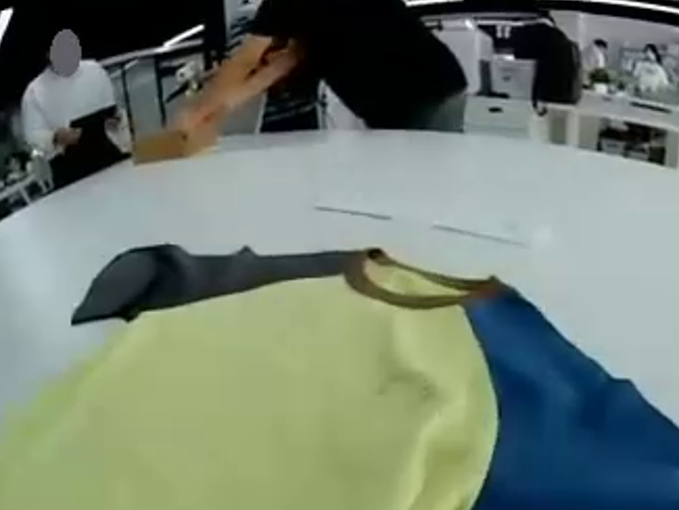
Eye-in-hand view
range to the blue sleeve at pixel column 657, row 508 ... 5.0 in.
range to the surface at column 514, row 433 ... 7.5 in.
range to the surface at column 134, row 166 ... 57.2 in.
range to the surface at column 448, row 9 ... 207.2 in.
range to the surface at column 105, row 304 ... 16.2 in.
